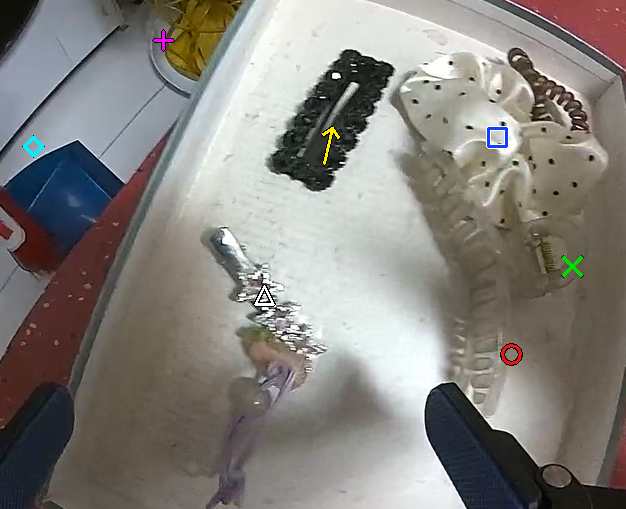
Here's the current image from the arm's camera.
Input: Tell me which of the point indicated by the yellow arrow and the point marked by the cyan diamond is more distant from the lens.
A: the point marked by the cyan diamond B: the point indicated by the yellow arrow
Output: A: the point marked by the cyan diamond
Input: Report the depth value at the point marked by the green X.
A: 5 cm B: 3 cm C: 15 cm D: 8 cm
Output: C: 15 cm
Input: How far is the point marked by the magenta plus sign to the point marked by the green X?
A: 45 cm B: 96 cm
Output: B: 96 cm
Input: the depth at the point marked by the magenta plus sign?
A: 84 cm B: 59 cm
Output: A: 84 cm
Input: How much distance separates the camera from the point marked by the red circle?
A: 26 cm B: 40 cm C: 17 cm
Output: C: 17 cm
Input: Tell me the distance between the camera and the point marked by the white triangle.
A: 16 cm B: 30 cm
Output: A: 16 cm
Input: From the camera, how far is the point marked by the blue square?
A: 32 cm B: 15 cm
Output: B: 15 cm
